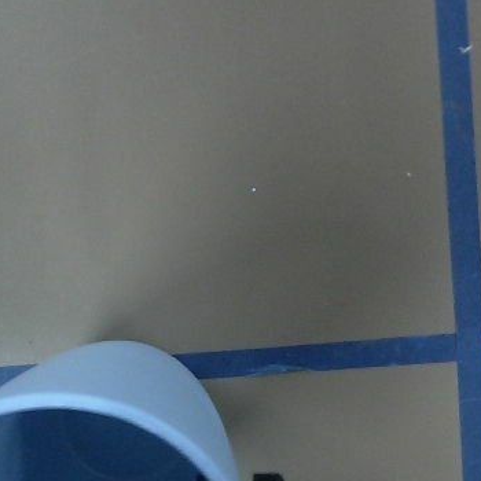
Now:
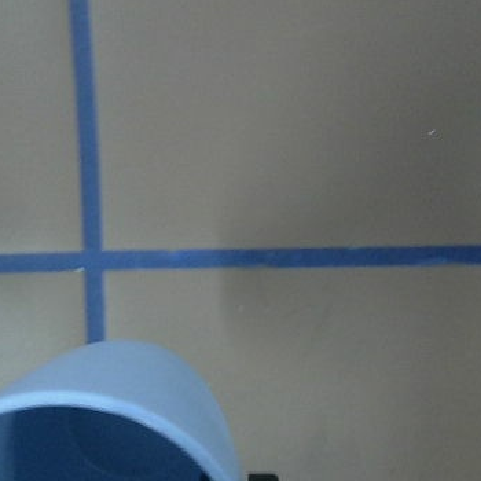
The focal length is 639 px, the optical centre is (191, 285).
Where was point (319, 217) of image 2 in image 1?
[109, 318]
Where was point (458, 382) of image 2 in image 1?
out of view
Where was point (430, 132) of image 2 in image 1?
[250, 191]
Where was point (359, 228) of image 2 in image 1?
[165, 329]
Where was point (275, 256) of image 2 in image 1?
hidden
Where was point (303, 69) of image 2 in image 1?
[65, 115]
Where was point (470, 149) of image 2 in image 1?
[308, 210]
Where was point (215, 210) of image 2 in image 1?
out of view
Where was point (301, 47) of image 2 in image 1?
[60, 85]
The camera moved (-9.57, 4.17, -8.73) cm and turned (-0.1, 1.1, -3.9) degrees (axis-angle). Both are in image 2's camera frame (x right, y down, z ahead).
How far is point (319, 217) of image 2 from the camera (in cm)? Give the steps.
Same point in image 1: (109, 318)
Lens distortion: small
Without the rotation = (109, 318) rotated by (0.1, -1.1, 3.9) degrees = (94, 311)
Shift in x = 94 - 319 = -225 px
Pixels from centre = 94 - 191 = -97 px
Depth = (focal length × move right - pixels from centre × move ahead) / shift = (639 × (-9.57) - (-97) × (-8.73)) / (-225) = (-6115.23 - 846.81) / (-225) = -6962.04 / (-225) = 30.9 cm
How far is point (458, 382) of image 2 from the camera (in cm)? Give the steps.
Same point in image 1: out of view, so can't triangulate
Estimated depth ≈ 31.5 cm
